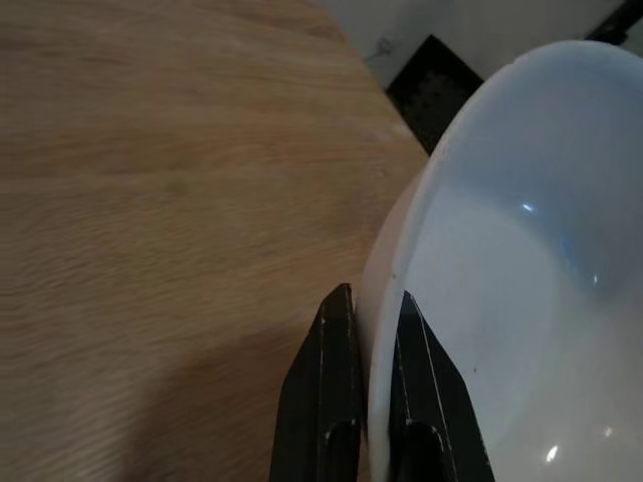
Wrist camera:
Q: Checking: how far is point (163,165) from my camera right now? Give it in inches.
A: 8.4 in
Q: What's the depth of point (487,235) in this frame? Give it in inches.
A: 5.0 in
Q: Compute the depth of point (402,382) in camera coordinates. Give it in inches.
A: 2.7 in
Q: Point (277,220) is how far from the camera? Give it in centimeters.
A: 23.1 cm
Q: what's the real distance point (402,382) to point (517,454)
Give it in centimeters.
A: 9.5 cm
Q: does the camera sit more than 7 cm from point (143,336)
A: yes
